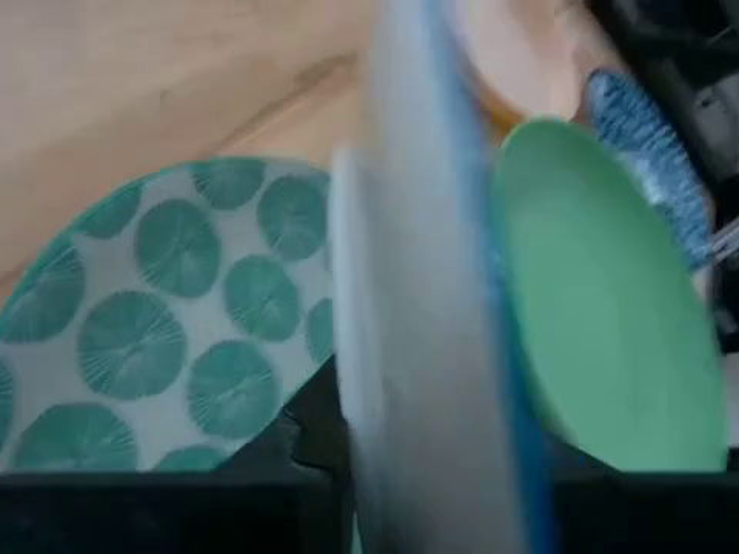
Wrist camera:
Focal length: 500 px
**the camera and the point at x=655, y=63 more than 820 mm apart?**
No

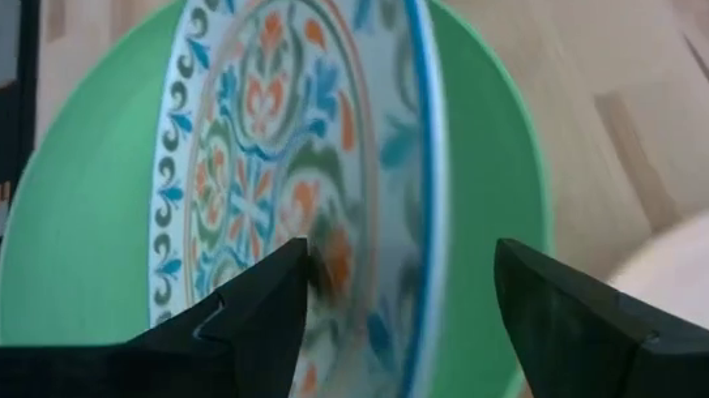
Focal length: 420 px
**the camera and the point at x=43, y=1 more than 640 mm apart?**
No

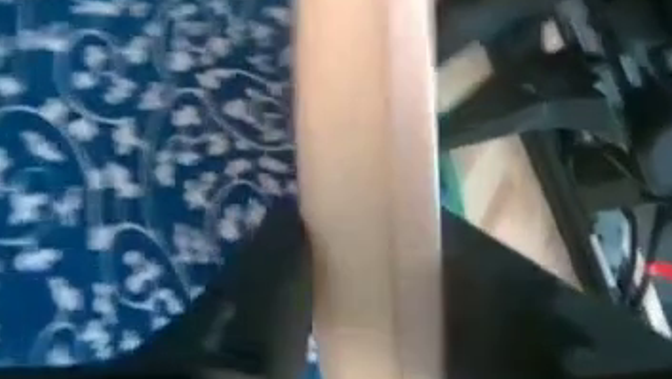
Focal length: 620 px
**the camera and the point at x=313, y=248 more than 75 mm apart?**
Yes

